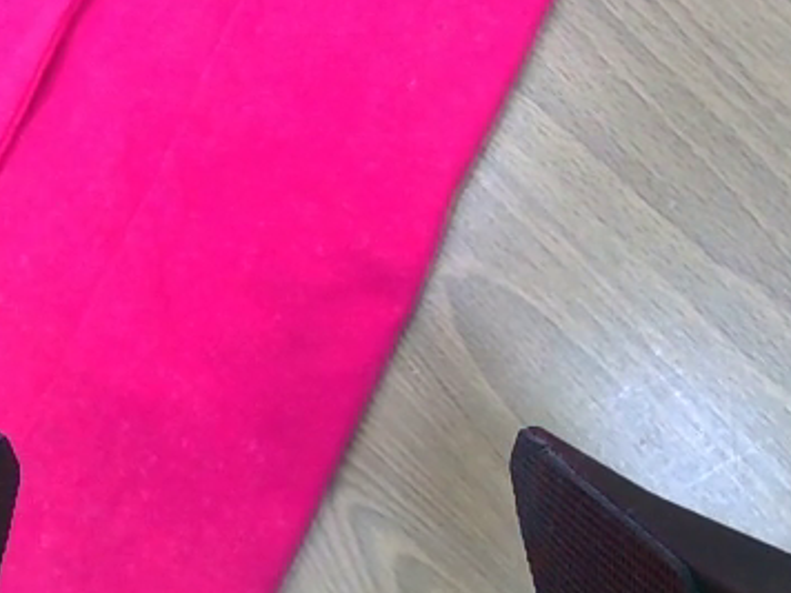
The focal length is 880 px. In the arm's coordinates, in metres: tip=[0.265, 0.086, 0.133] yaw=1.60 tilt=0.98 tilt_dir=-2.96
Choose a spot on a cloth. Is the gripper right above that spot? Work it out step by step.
Cloth: at (136, 81)
Going straight down, the gripper lands at: (361, 433)
Gap right in the image ≈ -0.072 m
Gap up in the image ≈ 0.115 m
Image right, in the arm's axes = (cos(yaw), sin(yaw)) = (cos(1.60), sin(1.60)) = (-0.029, 1.000)
Image up, in the arm's axes = (-sin(yaw), cos(yaw)) = (-1.000, -0.029)
Move = gap right × image right + gap up × image up = -0.072 × (-0.029, 1.000) + 0.115 × (-1.000, -0.029) = (-0.113, -0.075) m
Target = tip + move = (0.265, 0.086) + (-0.113, -0.075) = (0.152, 0.011) m
Distance to move = √((-0.113)² + (-0.075)²) = 0.136 m
Lined up (within 0.02 m)? 0.136 ≥ 0.02, so no
